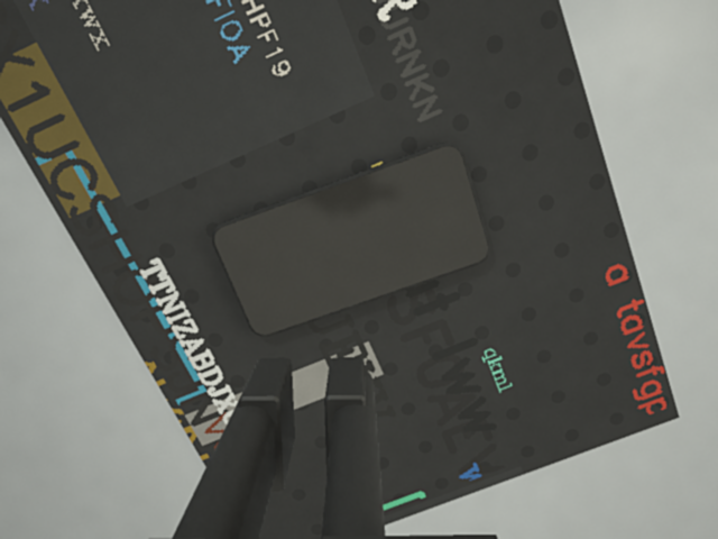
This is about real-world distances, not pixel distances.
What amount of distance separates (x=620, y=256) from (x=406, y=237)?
124 mm

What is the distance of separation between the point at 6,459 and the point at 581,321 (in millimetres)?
361

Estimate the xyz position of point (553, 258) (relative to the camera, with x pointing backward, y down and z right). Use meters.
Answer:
(-0.276, -0.006, 0.110)

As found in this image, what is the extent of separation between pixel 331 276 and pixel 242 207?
61mm

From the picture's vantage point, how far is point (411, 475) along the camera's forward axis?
311 millimetres

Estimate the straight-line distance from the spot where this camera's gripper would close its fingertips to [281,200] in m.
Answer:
0.177

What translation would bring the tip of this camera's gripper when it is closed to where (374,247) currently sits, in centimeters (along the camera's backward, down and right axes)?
(-16.0, -3.9, 1.8)

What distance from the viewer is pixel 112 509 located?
315mm

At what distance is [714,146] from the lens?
26.3cm

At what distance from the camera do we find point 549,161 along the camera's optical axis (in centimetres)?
26.3

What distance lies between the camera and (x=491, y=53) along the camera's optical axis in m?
0.249

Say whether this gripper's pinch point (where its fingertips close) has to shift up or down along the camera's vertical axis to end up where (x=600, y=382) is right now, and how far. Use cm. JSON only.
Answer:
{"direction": "down", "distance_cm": 4.1}

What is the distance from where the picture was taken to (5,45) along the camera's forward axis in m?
0.244

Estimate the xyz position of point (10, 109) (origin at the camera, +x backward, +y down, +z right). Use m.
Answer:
(-0.252, -0.082, -0.179)

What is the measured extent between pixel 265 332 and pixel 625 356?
21.3 centimetres

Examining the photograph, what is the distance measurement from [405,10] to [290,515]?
305mm

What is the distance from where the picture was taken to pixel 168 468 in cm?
30.8

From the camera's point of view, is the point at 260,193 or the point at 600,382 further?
the point at 600,382

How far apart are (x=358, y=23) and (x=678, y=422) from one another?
0.302 metres

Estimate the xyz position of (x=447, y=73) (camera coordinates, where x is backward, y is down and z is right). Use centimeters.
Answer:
(-25.1, -10.0, 4.5)

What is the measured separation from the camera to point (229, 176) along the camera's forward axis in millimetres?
262

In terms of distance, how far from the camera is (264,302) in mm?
272
